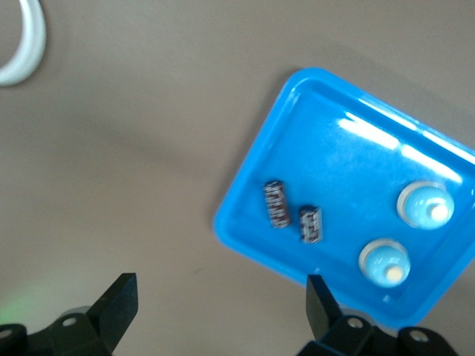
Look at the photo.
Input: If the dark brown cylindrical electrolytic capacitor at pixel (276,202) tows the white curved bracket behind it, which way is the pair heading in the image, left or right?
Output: Right
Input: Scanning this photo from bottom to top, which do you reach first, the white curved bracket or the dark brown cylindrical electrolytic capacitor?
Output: The dark brown cylindrical electrolytic capacitor
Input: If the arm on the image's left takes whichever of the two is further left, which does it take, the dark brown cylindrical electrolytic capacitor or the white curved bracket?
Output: The white curved bracket
